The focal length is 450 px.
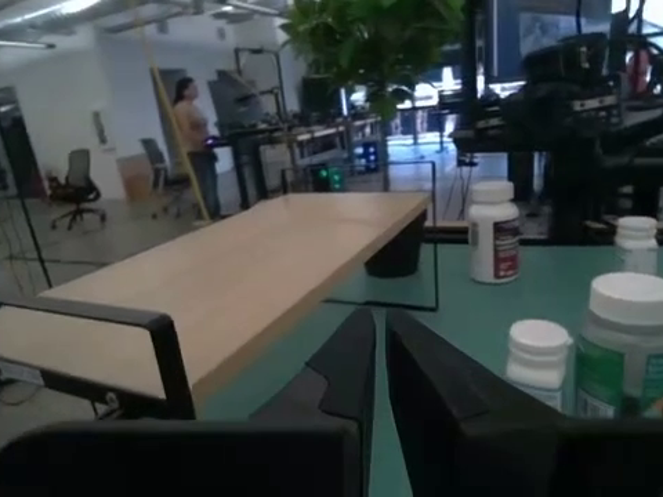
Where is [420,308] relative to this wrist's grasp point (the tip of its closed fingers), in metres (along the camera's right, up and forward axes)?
(0.099, -0.055, 0.447)

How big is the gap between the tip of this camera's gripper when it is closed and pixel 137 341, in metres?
0.171

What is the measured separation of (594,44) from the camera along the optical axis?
534 mm

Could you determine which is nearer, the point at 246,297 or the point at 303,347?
the point at 246,297

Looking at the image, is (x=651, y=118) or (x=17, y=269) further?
(x=17, y=269)

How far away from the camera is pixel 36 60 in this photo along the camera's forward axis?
4584 mm

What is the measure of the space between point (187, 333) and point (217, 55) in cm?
511.3

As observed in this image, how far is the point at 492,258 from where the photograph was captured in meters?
0.586

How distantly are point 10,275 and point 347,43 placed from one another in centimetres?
369.5

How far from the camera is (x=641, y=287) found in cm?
28.9

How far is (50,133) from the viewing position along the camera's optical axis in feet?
15.459

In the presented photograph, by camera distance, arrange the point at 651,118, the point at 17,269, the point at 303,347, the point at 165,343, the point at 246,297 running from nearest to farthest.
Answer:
the point at 165,343, the point at 246,297, the point at 303,347, the point at 651,118, the point at 17,269

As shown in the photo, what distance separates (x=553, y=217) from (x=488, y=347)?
1.129 ft

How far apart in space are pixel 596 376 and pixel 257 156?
4.297 meters

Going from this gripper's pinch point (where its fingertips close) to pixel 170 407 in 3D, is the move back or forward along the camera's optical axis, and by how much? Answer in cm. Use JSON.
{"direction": "forward", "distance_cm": 7.1}

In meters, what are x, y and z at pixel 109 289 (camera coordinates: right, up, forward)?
(-0.156, -0.029, 0.316)

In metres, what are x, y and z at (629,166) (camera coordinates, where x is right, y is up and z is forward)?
(0.660, 0.182, 0.971)

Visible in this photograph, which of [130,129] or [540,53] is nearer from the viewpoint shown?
[540,53]

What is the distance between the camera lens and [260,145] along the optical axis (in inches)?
170.82

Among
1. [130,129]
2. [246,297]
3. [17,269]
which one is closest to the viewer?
[246,297]

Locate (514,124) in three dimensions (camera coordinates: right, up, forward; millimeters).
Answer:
(216, 146, 524)

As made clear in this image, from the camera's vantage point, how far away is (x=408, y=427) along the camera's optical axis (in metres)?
0.083

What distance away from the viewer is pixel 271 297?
0.274 meters

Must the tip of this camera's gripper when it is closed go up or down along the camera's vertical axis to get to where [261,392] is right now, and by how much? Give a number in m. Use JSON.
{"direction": "down", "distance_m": 0.118}

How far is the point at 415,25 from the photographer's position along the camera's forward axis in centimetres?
54.3

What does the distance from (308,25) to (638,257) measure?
492mm

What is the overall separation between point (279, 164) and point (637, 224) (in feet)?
13.691
